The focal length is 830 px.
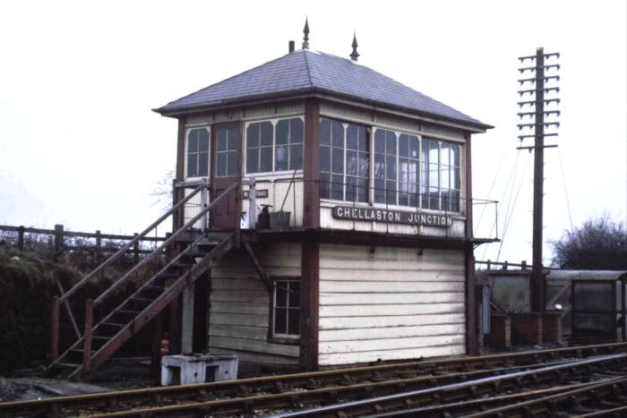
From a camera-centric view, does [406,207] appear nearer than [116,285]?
No

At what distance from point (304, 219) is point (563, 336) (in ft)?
44.1

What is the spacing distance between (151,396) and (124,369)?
16.8ft

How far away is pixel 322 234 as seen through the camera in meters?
15.2

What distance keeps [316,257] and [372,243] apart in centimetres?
153

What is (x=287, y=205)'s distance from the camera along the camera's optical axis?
619 inches

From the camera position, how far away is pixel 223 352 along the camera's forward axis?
16656 mm

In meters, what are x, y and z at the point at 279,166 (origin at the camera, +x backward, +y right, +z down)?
(-15.98, -0.65, -0.81)

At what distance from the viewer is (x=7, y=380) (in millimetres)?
13016

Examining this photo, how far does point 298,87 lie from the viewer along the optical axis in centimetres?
1548

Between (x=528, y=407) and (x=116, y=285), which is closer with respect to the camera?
(x=528, y=407)

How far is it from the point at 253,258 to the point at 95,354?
3.67 m

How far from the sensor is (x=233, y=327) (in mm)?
16547

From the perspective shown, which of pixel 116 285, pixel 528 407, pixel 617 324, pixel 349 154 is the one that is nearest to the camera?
pixel 528 407

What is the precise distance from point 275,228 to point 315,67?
3.66m

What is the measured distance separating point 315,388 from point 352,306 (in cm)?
312

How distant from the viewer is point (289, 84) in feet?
52.2

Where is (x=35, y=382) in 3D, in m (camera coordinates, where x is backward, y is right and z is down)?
(-12.97, -4.34, 2.71)

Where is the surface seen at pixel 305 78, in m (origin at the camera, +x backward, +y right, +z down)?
(-15.96, -0.15, -2.51)

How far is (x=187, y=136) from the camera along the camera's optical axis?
57.1 ft

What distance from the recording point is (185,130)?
57.2 ft

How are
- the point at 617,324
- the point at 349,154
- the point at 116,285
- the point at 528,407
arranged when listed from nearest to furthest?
1. the point at 528,407
2. the point at 116,285
3. the point at 349,154
4. the point at 617,324

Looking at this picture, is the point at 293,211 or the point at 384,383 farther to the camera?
the point at 293,211
